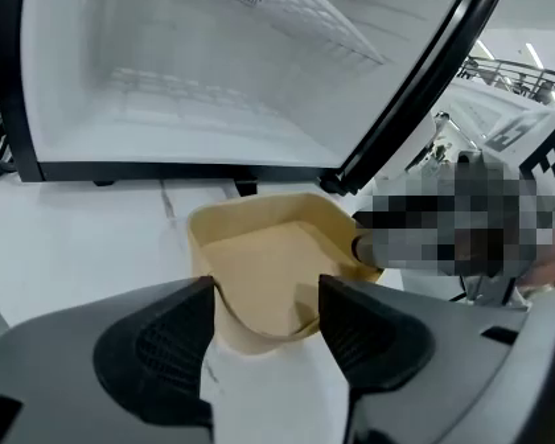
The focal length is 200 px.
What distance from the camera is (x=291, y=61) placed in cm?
30.4

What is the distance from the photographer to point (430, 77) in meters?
0.196

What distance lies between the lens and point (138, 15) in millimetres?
134

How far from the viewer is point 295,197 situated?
16.7 centimetres

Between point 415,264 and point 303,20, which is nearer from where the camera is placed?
point 415,264

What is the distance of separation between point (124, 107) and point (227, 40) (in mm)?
206

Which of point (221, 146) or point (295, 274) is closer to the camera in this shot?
point (295, 274)

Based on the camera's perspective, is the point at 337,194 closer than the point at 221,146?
No

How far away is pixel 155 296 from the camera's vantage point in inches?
2.64

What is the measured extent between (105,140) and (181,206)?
0.311ft

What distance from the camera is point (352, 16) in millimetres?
213

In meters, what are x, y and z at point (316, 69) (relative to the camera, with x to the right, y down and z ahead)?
(0.076, -0.270, 0.289)

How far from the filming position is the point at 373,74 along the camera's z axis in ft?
0.753

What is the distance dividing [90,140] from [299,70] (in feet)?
1.205

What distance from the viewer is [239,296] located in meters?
0.136

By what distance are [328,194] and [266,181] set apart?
0.129m

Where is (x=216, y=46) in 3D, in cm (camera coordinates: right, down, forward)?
(-9.5, -26.8, 22.4)

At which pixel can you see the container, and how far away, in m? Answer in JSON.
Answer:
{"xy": [266, 258], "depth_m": 0.156}
